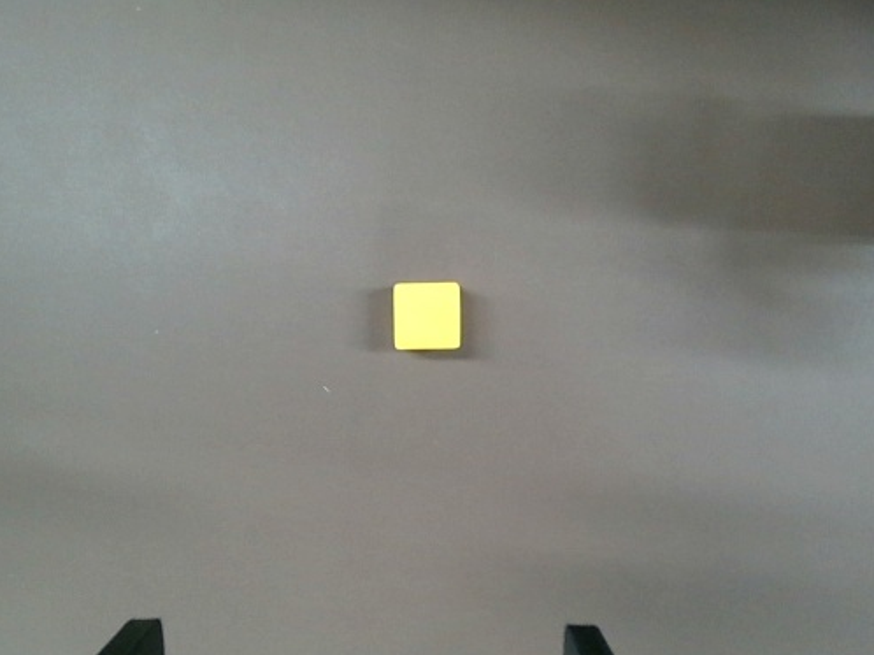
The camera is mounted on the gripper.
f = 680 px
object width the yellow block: 2.0 in
